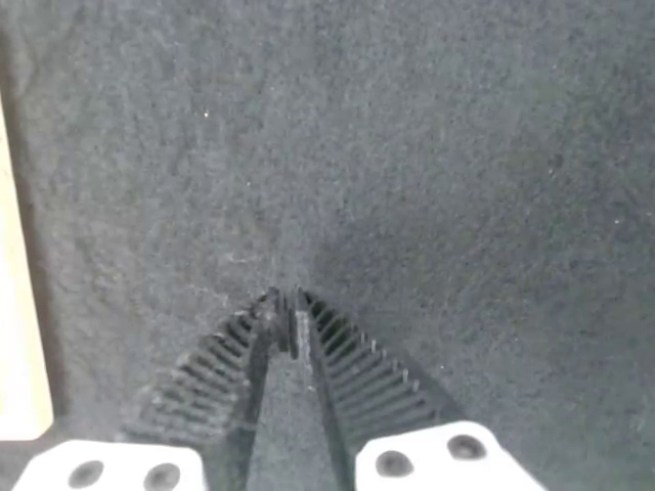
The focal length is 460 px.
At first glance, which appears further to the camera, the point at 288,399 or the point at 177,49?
the point at 288,399

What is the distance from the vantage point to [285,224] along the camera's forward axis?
0.446ft

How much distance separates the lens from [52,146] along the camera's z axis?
0.429ft

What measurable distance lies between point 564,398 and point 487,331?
35 mm

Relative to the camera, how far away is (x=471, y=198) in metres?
0.135

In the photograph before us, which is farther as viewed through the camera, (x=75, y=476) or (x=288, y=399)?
(x=288, y=399)

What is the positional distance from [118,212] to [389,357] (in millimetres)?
88

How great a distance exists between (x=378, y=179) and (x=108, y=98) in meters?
0.078

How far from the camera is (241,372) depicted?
9.4 centimetres

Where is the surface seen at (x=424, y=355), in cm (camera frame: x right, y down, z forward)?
(3.2, 3.7, 14.6)

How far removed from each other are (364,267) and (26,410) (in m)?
0.114

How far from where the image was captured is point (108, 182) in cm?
13.3

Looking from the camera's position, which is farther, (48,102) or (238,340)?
(48,102)

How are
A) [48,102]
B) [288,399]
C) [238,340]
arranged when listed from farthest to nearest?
1. [288,399]
2. [48,102]
3. [238,340]

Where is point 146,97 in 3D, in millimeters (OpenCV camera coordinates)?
(-48, -39, 128)

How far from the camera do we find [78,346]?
0.473 ft

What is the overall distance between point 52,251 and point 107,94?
4.9 centimetres

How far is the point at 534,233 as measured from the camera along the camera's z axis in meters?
0.137

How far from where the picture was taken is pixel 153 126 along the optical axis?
0.129 m

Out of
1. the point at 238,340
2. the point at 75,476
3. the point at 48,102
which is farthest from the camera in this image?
the point at 48,102

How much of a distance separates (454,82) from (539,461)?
0.413ft

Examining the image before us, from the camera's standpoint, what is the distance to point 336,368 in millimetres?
98

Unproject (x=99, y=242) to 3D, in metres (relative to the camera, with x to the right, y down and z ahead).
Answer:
(-0.065, 0.001, 0.137)
